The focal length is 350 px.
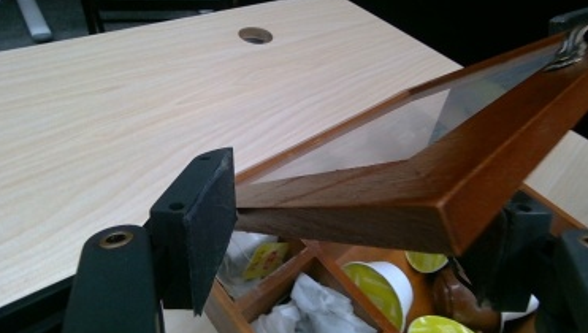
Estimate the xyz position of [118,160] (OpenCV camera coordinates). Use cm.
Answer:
(-15.4, -0.5, 30.5)

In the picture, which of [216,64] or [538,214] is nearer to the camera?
[538,214]

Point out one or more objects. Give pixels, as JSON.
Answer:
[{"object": "lid", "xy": [412, 181]}]

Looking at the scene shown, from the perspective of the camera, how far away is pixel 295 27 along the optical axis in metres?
0.53

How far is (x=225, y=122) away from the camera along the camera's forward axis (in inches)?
14.13

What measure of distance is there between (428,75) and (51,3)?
1808mm

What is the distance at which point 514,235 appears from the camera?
6.8 cm

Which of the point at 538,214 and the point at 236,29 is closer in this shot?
the point at 538,214

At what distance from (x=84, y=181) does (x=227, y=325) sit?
0.579 ft

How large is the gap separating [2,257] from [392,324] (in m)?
0.26

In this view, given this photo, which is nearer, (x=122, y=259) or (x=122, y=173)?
(x=122, y=259)

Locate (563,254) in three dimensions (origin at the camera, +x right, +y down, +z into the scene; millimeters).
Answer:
(48, 16, 60)

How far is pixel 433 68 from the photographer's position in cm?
51.4

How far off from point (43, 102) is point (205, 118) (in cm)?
15.3

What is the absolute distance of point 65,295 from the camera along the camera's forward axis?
64 mm

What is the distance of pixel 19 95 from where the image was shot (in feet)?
1.11

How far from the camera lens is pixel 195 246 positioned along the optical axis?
0.07 metres

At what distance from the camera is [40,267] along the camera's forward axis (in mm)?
236
